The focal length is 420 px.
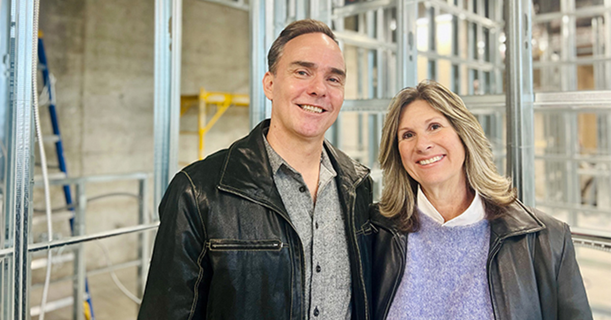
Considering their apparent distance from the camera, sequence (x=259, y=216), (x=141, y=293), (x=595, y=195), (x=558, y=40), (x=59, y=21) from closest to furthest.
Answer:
(x=259, y=216) < (x=141, y=293) < (x=59, y=21) < (x=595, y=195) < (x=558, y=40)

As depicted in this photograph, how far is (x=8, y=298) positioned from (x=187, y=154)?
4905mm

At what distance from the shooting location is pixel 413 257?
1.41 metres

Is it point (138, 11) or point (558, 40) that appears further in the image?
point (558, 40)

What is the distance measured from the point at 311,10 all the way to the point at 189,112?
435 centimetres

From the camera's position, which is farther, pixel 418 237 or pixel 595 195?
pixel 595 195

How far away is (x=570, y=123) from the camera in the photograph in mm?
6445

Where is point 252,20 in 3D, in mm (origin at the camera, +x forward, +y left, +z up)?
(2324, 293, 766)

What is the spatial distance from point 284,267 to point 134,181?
510 cm

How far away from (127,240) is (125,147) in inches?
49.5

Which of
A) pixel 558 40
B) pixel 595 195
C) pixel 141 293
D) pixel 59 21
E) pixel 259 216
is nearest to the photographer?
pixel 259 216

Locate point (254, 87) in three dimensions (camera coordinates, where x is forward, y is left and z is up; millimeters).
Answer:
(2309, 280, 394)

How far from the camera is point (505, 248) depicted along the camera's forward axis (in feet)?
4.25

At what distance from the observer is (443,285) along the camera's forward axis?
1.33 m

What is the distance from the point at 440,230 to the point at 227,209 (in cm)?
70

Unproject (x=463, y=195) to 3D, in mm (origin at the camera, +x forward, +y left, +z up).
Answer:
(1463, -545, -124)

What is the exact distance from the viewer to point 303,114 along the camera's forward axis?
1.42 metres

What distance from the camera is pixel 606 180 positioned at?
29.5ft

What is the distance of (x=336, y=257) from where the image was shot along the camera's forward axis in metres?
1.42

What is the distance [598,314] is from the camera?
392 centimetres

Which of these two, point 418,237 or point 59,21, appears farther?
point 59,21

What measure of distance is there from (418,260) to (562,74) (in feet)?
22.1

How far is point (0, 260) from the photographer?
1506 millimetres
